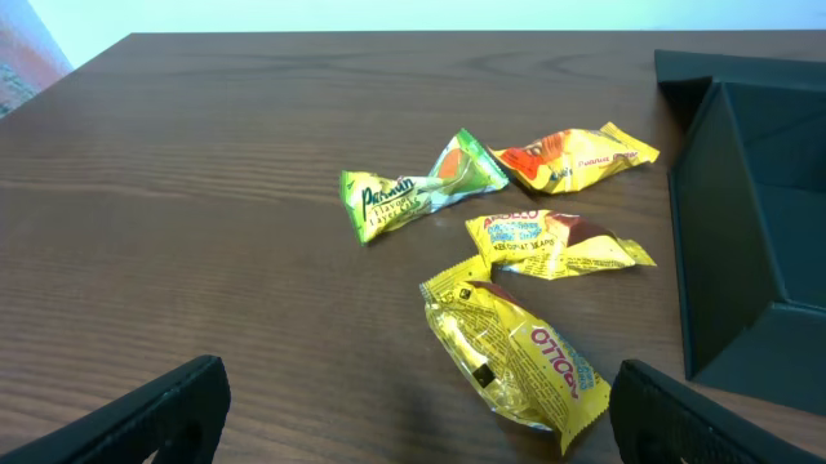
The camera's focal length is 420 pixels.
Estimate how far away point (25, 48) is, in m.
0.611
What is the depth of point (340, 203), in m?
0.336
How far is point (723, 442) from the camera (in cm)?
6.2
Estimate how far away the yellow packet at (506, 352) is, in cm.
20.7
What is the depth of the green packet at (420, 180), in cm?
31.4
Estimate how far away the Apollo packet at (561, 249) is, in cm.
27.3
